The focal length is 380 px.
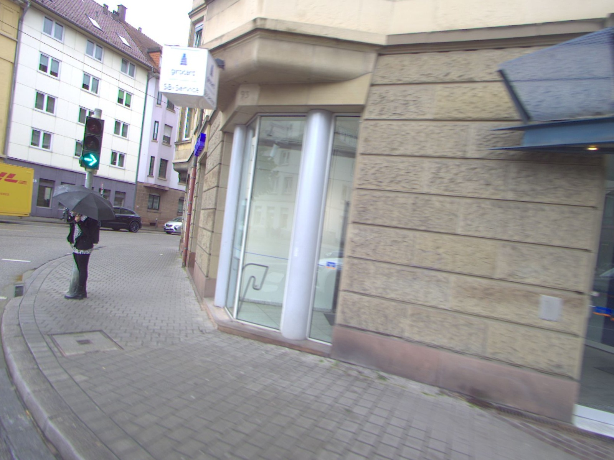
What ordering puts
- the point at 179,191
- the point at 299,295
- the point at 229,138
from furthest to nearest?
1. the point at 179,191
2. the point at 229,138
3. the point at 299,295

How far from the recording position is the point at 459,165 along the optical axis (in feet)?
12.9

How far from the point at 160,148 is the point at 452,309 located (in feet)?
123

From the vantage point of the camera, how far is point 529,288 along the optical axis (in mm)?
3668

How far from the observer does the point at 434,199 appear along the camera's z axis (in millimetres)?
4042

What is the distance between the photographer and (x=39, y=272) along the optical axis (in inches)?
319

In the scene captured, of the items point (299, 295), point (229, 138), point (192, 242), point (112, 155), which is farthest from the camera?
point (112, 155)

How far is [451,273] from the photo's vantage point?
3933 millimetres

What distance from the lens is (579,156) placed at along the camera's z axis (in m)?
3.53

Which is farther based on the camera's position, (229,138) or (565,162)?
(229,138)

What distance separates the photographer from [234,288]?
5.98m

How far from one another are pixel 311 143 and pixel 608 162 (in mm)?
3032

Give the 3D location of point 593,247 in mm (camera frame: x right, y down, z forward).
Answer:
(2637, 152, 3462)

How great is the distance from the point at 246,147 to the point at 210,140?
2.78 m

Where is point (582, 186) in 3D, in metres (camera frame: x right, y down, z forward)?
(2.57, -0.39, 3.51)

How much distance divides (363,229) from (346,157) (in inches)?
115

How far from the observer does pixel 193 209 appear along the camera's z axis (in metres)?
11.0

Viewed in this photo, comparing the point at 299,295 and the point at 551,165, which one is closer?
the point at 551,165

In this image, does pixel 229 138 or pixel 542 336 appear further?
pixel 229 138

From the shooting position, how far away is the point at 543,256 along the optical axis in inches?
142

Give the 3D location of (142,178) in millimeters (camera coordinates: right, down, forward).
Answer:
(-15604, -4691, 36128)

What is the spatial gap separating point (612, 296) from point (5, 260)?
12989 mm

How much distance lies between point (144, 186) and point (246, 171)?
3400 cm
